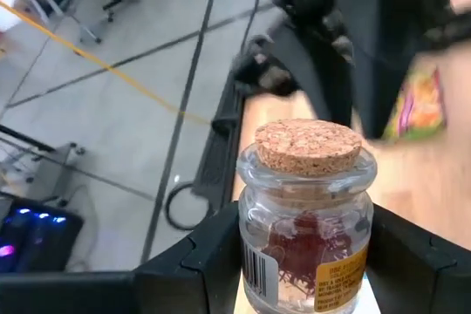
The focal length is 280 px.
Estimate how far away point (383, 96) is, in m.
0.128
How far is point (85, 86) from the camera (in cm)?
331.8
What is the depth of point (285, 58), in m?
0.170
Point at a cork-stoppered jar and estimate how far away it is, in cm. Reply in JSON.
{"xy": [308, 168], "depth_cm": 6.8}
